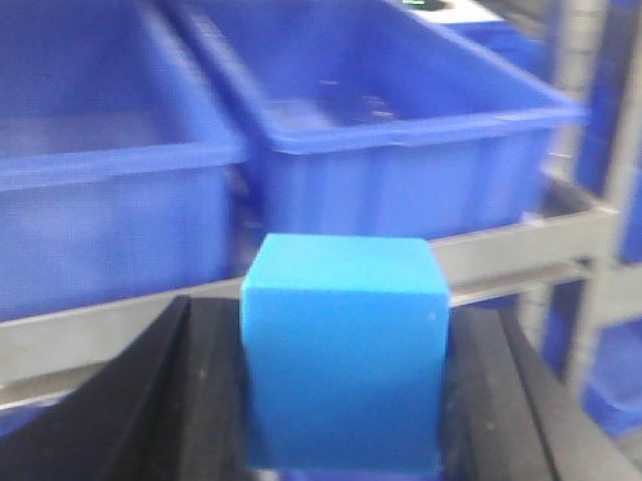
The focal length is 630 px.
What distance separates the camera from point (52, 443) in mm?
73

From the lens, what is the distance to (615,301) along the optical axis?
1076mm

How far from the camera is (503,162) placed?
27.33 inches

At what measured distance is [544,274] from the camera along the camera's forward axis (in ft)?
2.672

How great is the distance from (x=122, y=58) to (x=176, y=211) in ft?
1.224

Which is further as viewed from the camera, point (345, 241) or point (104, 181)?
point (104, 181)

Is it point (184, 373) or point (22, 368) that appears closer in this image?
point (184, 373)

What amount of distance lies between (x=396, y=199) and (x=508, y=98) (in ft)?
0.681

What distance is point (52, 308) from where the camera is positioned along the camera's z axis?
576 mm

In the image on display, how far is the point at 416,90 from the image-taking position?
0.920m

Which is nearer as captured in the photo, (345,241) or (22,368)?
(345,241)

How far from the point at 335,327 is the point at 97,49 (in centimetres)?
81.9

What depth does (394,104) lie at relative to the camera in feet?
3.178

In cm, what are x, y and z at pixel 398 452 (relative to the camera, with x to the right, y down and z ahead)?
(1.4, 3.8, 11.6)

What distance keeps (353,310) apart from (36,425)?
0.160 ft

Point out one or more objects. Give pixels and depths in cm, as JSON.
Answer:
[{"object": "blue block", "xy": [344, 344], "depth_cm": 10.7}]

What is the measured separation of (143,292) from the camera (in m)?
0.587

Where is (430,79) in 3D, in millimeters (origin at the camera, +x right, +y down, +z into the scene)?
(152, -226, 881)
